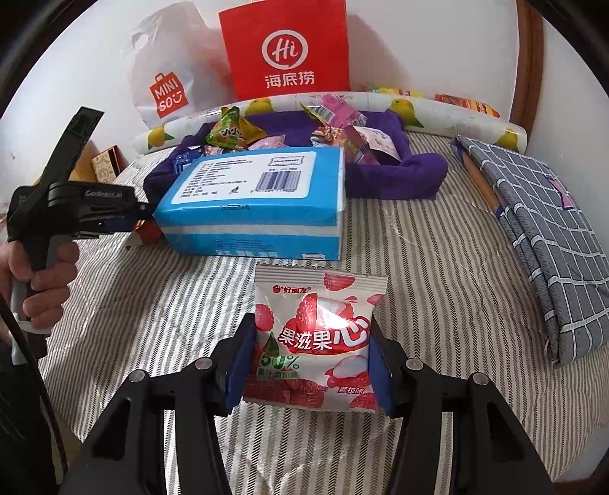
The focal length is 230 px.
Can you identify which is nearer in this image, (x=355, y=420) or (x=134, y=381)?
(x=134, y=381)

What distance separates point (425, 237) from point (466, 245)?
0.043 metres

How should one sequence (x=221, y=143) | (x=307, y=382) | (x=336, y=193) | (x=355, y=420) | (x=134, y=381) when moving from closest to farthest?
1. (x=134, y=381)
2. (x=307, y=382)
3. (x=355, y=420)
4. (x=336, y=193)
5. (x=221, y=143)

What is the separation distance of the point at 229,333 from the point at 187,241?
91mm

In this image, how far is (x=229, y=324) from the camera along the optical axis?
0.158m

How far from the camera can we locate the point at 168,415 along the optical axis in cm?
11.4

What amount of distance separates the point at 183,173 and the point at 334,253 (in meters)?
0.161

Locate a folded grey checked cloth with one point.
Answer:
[541, 236]

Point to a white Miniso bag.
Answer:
(168, 88)

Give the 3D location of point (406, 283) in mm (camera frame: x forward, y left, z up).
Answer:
(169, -75, -19)

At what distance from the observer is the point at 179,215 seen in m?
0.164

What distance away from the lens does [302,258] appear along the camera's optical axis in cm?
18.8

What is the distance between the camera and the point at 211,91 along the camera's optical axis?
35.9cm

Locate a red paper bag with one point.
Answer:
(286,50)

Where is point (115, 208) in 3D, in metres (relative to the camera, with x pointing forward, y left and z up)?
(0.136, 0.155, 0.040)

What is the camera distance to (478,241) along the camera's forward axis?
189mm

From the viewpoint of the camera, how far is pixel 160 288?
18.2 cm

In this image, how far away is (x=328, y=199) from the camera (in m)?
0.147

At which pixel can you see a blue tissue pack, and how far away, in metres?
(259, 198), 0.152 metres

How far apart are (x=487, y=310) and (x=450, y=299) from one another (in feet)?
0.119

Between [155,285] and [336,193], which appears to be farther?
[155,285]

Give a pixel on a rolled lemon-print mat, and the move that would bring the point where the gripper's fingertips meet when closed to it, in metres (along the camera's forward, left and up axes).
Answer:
[438, 110], offset (0.178, -0.227, 0.298)
